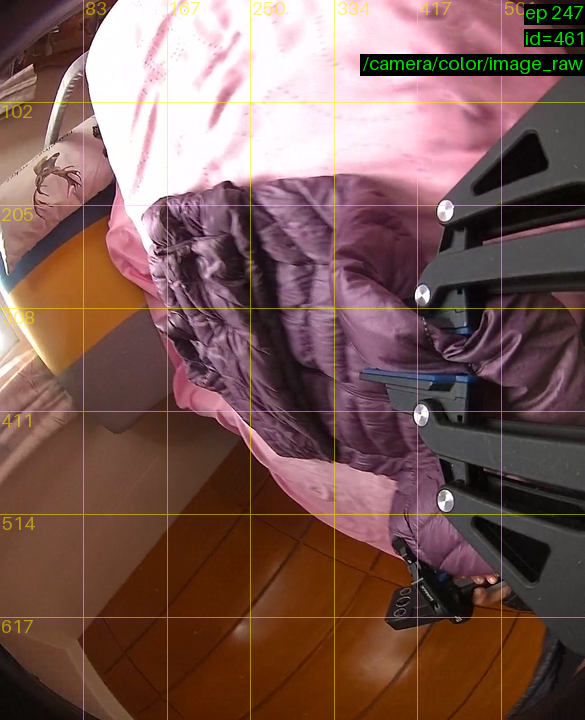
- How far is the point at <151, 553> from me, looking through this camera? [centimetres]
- 124.4 centimeters.
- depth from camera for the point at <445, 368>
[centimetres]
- 9.2 centimeters.
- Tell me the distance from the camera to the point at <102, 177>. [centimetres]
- 58.4 centimeters.
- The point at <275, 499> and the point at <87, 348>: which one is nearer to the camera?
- The point at <87, 348>.
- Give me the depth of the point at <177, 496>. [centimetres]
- 147.0 centimeters.
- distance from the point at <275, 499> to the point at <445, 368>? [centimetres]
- 159.4 centimeters.
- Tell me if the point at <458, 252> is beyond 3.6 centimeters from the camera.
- Yes.
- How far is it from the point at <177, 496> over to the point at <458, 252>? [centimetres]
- 186.2 centimeters.
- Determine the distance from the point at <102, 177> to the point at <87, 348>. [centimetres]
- 63.3 centimeters.
